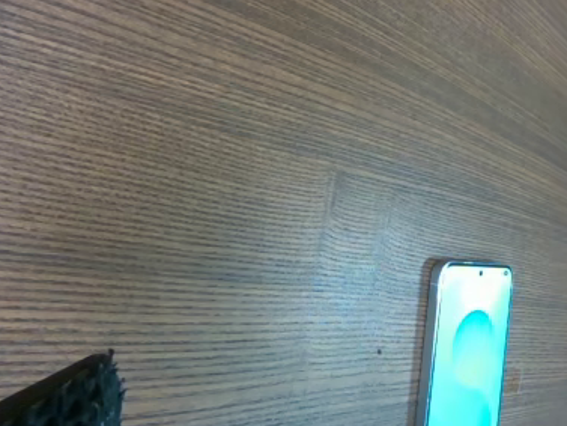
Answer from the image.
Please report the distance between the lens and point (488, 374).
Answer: 26.5 cm.
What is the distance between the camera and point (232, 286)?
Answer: 18.0 cm.
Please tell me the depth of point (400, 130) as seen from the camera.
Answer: 22.7 cm.
